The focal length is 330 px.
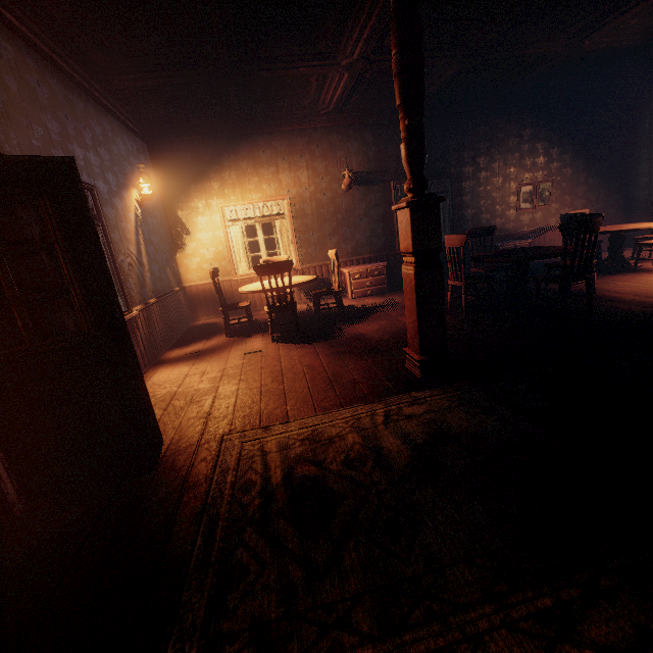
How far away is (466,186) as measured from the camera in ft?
26.3

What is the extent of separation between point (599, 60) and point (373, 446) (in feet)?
28.7

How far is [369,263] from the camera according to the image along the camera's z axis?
7.82 meters

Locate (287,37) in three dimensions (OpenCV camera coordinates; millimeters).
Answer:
(-501, -3689, 4164)

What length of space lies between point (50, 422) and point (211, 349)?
295 centimetres

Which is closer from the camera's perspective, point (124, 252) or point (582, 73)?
point (124, 252)

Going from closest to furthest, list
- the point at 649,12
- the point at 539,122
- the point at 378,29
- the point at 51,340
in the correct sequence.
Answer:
the point at 51,340 → the point at 378,29 → the point at 649,12 → the point at 539,122

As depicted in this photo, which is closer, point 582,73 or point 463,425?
point 463,425

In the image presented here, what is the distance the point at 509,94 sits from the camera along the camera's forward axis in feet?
24.4

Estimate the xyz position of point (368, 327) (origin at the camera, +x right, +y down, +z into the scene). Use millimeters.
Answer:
(667, 8, 5145)

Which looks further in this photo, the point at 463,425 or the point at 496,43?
the point at 496,43

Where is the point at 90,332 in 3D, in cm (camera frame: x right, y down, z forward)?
(-170, 4, 235)

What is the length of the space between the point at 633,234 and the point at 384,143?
290 inches

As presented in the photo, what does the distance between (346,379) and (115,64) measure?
4.95 meters

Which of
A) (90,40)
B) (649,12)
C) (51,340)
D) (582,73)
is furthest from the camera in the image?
(582,73)

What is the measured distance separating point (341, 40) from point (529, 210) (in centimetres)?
650

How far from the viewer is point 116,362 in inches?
97.0

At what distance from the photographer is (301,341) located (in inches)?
194

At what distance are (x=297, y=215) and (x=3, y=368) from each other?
6259 mm

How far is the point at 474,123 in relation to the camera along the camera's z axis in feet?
25.3

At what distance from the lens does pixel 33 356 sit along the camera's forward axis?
217 centimetres

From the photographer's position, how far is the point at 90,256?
2.29 metres

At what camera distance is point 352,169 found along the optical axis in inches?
294
